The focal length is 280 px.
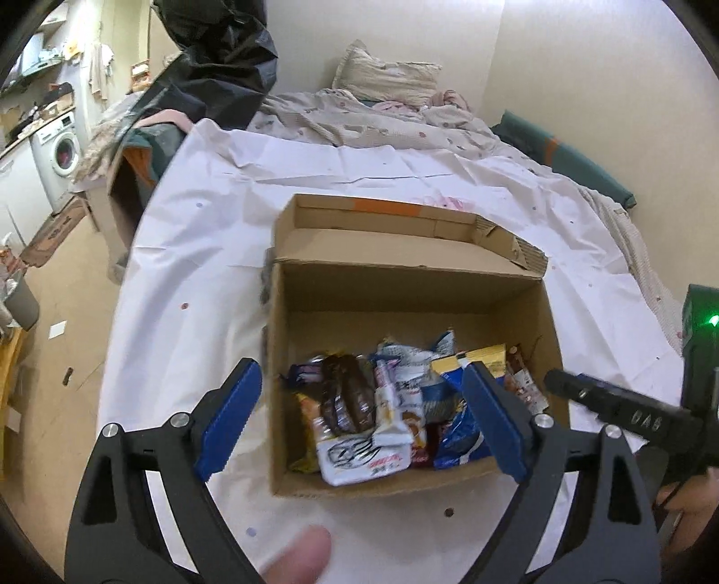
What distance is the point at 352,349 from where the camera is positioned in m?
0.299

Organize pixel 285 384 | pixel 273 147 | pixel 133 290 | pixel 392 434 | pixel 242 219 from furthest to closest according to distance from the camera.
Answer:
pixel 273 147, pixel 242 219, pixel 133 290, pixel 285 384, pixel 392 434

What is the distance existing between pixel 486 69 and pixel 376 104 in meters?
0.859

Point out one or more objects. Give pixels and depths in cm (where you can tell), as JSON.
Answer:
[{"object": "open cardboard box", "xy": [404, 287], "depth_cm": 26.9}, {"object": "white printed sheet", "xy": [197, 251], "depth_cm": 36.1}, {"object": "pillow", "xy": [386, 72], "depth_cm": 112.9}, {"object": "black bag", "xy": [215, 59]}, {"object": "dark brown packet", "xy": [346, 395], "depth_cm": 22.8}, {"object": "crumpled quilt", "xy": [369, 117], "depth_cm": 88.0}]

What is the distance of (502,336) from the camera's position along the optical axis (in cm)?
33.0

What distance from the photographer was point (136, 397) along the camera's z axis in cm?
22.5

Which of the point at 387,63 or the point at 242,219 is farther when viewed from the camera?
the point at 387,63

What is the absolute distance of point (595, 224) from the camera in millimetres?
564

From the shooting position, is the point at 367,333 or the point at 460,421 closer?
the point at 460,421

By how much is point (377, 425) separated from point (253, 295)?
0.801 ft

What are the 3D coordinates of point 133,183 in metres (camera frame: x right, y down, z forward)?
(-0.410, -0.188, 0.345)

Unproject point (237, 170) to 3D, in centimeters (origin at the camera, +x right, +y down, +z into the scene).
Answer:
(-25.3, -24.1, 49.0)

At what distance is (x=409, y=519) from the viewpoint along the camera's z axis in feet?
0.653

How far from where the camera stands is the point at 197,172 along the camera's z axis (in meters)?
0.396

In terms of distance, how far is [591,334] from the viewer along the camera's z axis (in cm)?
35.0

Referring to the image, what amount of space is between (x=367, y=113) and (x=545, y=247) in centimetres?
84.9

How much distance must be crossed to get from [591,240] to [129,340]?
0.999 m

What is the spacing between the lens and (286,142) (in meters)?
0.649
